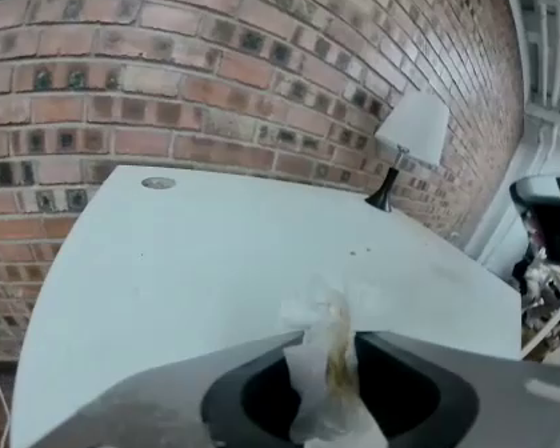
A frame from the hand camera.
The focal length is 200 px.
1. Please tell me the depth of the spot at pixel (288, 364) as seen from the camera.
0.080 metres.
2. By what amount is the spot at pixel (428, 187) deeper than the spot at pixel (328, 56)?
0.493 metres.
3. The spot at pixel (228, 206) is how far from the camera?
0.332 metres.
